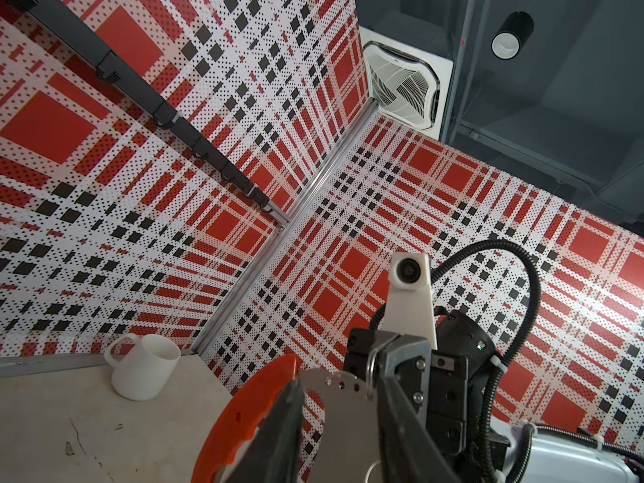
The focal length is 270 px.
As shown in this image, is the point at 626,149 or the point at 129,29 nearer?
the point at 129,29

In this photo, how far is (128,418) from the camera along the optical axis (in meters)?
0.514

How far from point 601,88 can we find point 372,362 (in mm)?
3178

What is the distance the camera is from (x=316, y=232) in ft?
2.891

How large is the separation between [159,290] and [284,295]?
0.334m

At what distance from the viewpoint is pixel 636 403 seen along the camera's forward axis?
54.2 cm

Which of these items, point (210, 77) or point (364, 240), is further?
point (364, 240)

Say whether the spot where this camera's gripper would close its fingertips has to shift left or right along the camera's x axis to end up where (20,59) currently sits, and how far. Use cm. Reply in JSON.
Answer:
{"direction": "left", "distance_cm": 35.1}

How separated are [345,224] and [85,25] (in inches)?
26.04

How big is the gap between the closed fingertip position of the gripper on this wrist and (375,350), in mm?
73

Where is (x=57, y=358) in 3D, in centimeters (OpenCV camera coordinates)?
(-49.0, 20.4, 53.9)

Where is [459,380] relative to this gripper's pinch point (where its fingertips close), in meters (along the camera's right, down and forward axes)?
(0.099, 0.050, 0.107)

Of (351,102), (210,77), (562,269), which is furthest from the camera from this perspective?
(351,102)

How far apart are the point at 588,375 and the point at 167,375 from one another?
3.012ft

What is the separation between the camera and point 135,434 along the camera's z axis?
19.47 inches

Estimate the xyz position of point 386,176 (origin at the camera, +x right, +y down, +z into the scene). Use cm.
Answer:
(20.9, -19.6, 85.5)

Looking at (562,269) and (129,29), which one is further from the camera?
(562,269)

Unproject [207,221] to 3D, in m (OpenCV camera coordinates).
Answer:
(-0.273, -0.044, 0.675)

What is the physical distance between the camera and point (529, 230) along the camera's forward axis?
685 mm

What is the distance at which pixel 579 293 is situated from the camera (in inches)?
24.31

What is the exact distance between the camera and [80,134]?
0.409 metres

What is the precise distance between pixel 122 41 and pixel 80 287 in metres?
0.415

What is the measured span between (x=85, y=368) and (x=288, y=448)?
673 millimetres

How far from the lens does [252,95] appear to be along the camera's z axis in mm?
568

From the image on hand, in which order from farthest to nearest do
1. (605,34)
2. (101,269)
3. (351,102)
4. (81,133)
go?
(605,34) → (351,102) → (101,269) → (81,133)

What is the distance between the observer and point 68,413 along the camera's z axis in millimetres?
457

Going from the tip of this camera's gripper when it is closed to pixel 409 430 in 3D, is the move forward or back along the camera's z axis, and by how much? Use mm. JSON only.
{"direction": "back", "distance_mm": 27}
